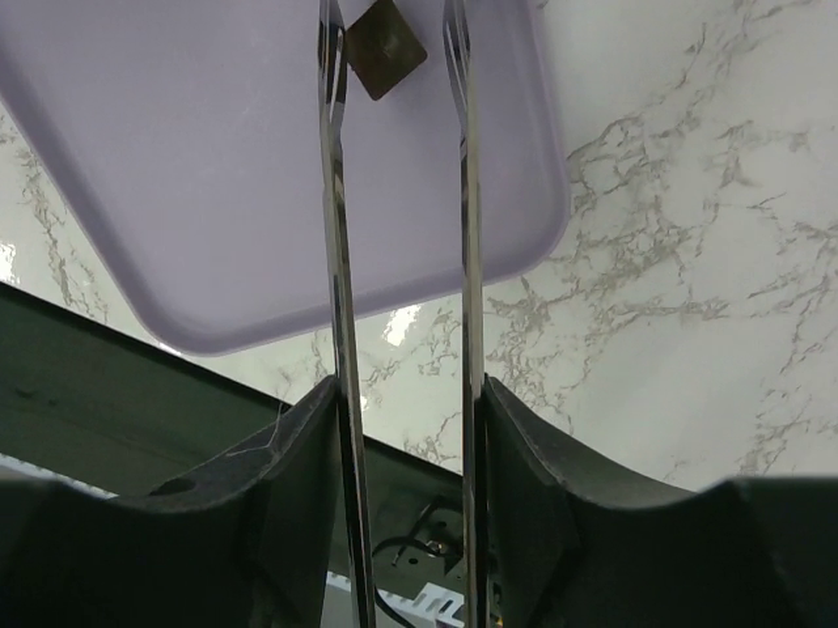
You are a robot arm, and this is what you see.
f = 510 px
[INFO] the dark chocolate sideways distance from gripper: 0.9 centimetres to the left
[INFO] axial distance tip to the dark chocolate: 11.9 centimetres
